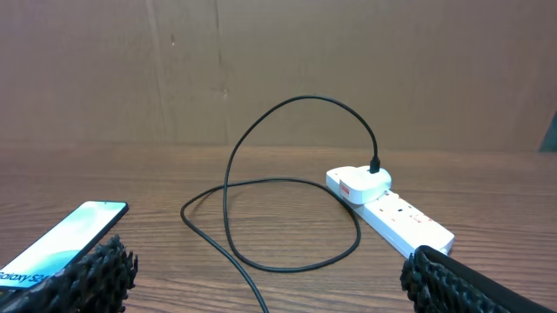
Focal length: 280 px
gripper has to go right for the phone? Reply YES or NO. NO.
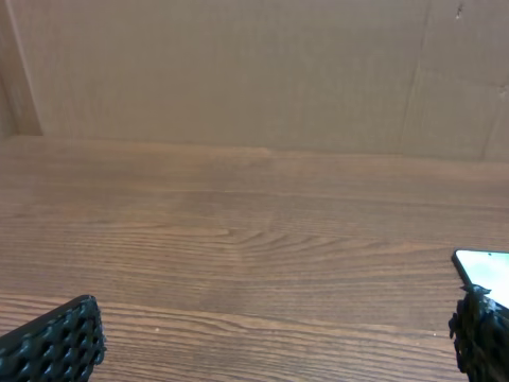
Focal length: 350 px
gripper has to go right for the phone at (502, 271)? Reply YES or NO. YES.
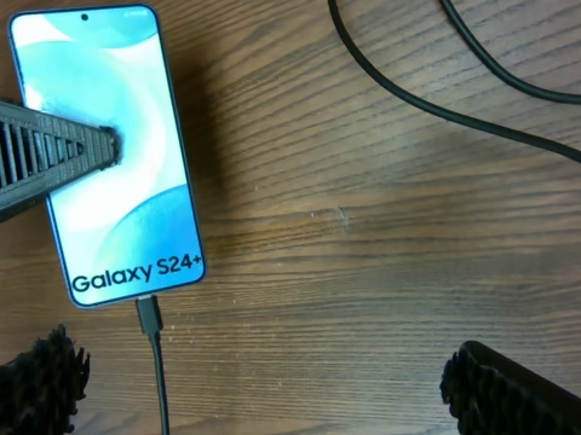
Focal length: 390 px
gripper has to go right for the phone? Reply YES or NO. NO.
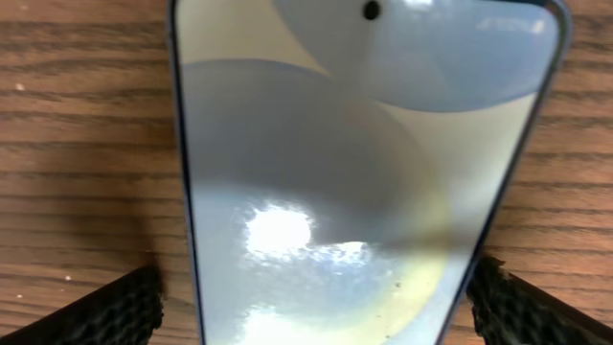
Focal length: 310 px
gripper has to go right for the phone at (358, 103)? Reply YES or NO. YES.
